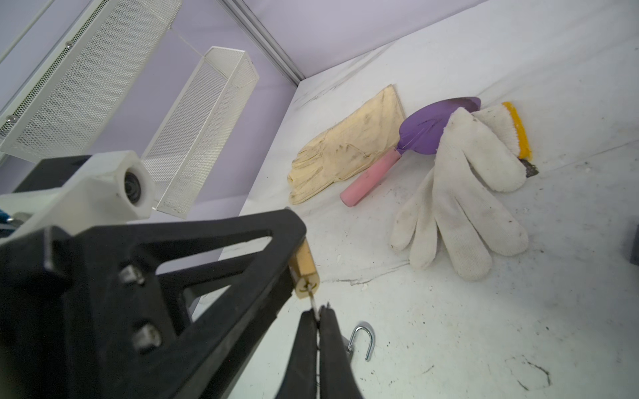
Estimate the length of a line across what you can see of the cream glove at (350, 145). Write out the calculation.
Physical span ≈ 23.8 cm
Opposite edges: (291, 187), (402, 109)
Apparent span = √((402 − 291)² + (187 − 109)²) = 136 px
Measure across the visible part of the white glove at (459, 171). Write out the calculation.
Physical span ≈ 17.1 cm
Opposite edges: (459, 274), (460, 108)
Apparent span = √((460 − 459)² + (274 − 108)²) = 166 px
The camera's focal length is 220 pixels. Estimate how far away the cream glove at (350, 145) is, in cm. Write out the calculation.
Depth = focal length × physical span / apparent span = 220 × 23.8 / 136 = 38.5 cm
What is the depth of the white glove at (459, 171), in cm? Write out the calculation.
Depth = focal length × physical span / apparent span = 220 × 17.1 / 166 = 22.7 cm
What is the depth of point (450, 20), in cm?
37.5
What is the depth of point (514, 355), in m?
0.177
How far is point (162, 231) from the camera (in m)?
0.085
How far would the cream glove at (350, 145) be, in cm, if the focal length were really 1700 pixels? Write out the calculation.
Depth = focal length × physical span / apparent span = 1700 × 23.8 / 136 = 297.5 cm
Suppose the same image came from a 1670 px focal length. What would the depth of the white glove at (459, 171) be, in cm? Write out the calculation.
Depth = focal length × physical span / apparent span = 1670 × 17.1 / 166 = 172.0 cm
